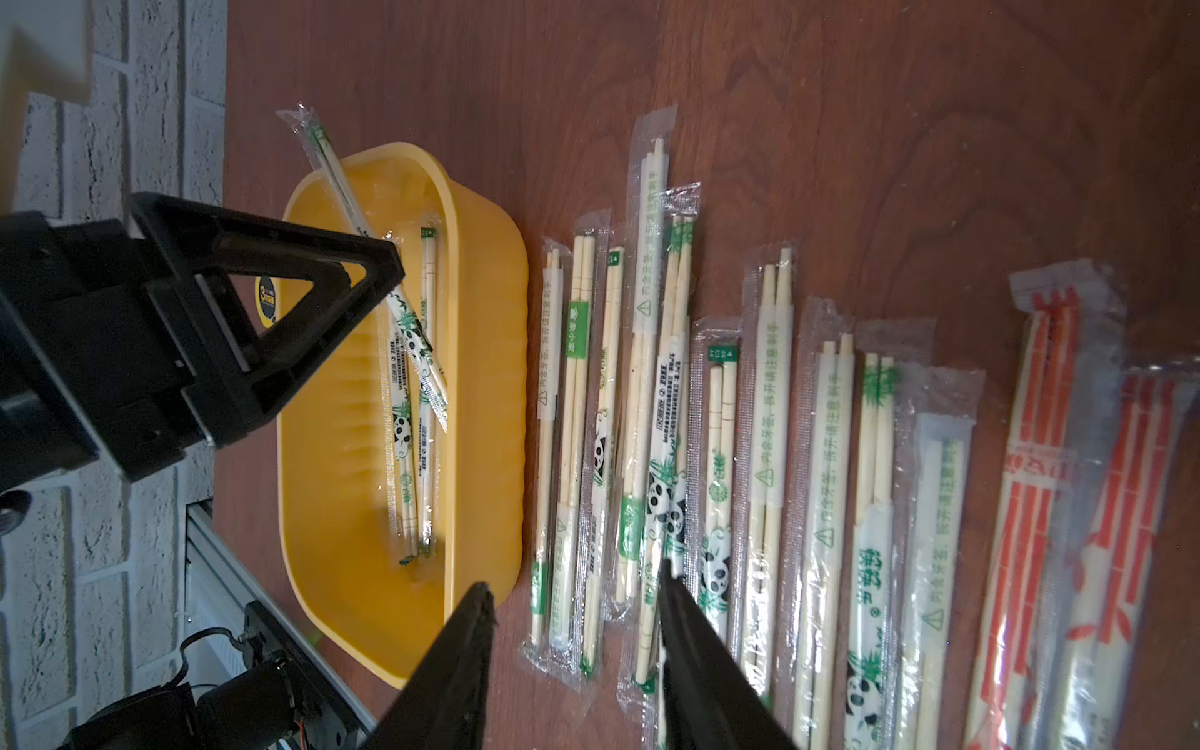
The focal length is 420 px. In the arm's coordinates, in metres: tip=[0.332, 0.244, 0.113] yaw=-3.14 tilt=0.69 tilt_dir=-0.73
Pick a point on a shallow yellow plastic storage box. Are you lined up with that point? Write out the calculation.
Shallow yellow plastic storage box: pixel (377, 605)
Going straight down, the gripper lands at: (708, 495)
Offset right in the image: about -0.195 m
Offset up in the image: about -0.090 m
Image right, in the arm's axes = (cos(yaw), sin(yaw)) = (cos(-3.14), sin(-3.14)) = (-1.000, -0.002)
Image up, in the arm's axes = (-sin(yaw), cos(yaw)) = (0.002, -1.000)
Move = offset right * image right + offset up * image up = -0.195 * (-1.000, -0.002) + (-0.090) * (0.002, -1.000) = (0.195, 0.090) m
Goal = tip + move = (0.332, 0.244) + (0.195, 0.090) = (0.527, 0.334) m
Length of the move = sqrt(0.195^2 + 0.090^2) = 0.215 m
Lined up (within 0.02 m)? 0.215 >= 0.02, so no
